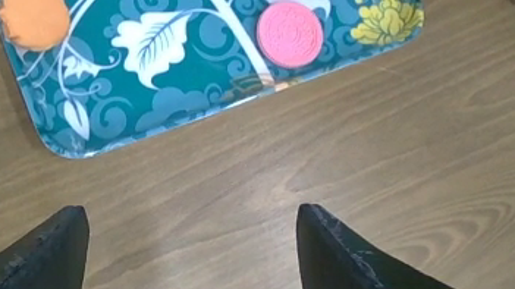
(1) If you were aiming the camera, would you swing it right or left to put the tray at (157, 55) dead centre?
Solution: Left.
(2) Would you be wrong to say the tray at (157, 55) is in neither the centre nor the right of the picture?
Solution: No.
